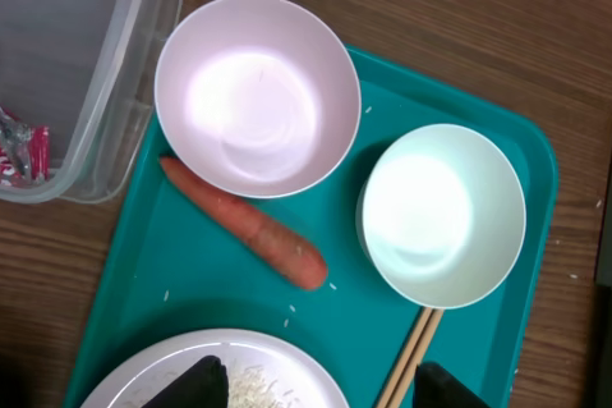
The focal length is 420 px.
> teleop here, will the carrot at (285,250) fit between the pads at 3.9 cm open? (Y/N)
Y.
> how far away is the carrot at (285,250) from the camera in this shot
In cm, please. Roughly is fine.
Maybe 26 cm.
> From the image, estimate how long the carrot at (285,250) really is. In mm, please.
126 mm, roughly.
